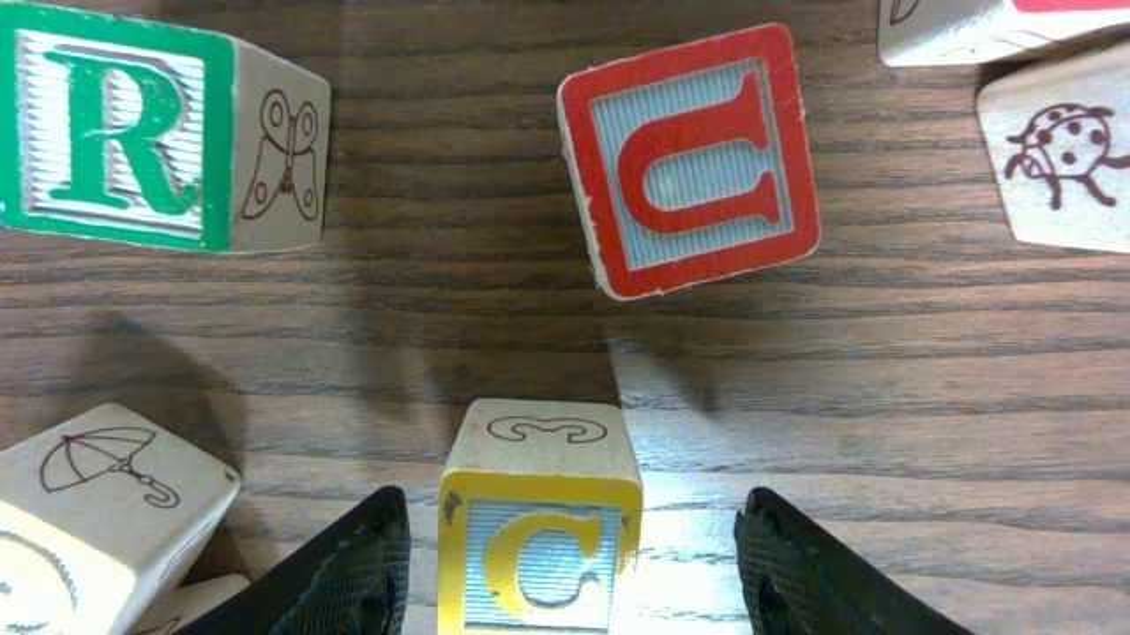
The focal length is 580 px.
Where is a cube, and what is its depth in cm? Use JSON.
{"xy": [542, 485], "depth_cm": 8.2}
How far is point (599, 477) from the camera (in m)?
0.082
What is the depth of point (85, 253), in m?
0.104
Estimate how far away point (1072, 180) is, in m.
0.089
